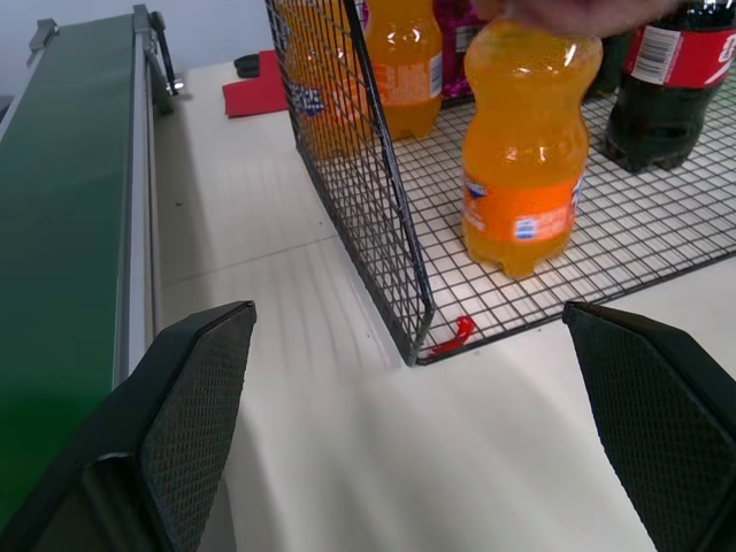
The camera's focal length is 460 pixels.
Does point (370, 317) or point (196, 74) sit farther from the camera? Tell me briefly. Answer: Farther: point (196, 74)
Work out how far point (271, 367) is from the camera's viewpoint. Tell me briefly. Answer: Depth: 0.239 m.
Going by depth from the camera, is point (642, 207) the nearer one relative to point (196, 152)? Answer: Yep
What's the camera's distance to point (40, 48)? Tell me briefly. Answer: 0.446 m or so.
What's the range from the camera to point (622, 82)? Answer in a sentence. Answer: It's roughly 0.317 m from the lens.
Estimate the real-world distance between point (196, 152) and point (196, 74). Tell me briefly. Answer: About 0.198 m apart.
